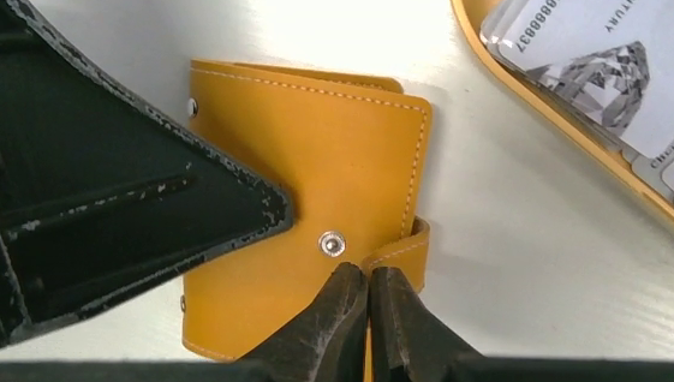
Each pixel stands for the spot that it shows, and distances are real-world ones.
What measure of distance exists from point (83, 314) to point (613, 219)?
0.158 metres

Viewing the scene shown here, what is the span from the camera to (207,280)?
7.38 inches

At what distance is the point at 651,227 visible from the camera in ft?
0.539

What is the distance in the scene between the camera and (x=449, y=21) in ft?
0.542

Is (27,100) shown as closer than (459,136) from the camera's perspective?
Yes

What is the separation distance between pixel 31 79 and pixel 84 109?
0.012m

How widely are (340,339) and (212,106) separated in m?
0.111

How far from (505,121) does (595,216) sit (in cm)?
4.4

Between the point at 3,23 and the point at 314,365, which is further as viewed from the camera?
the point at 3,23

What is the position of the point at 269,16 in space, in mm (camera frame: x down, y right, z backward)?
(-58, -22, -177)

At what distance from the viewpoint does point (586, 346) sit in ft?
0.580

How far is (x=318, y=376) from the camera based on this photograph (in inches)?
2.85

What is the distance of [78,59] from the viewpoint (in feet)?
0.388

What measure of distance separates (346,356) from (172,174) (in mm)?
76

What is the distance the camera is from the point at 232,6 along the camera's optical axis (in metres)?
0.179

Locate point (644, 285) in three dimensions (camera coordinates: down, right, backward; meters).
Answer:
(0.032, 0.106, -0.169)

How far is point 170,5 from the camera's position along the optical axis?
0.184 m

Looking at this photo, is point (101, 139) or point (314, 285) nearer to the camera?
point (101, 139)

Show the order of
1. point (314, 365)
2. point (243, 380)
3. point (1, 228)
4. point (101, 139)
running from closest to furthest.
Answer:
point (243, 380)
point (314, 365)
point (1, 228)
point (101, 139)

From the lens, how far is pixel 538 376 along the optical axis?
0.032 meters

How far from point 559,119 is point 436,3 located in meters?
0.063

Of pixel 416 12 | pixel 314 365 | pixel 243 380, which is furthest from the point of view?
pixel 416 12

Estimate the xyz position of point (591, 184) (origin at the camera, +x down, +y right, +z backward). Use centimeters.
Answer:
(-0.2, 8.5, -16.6)
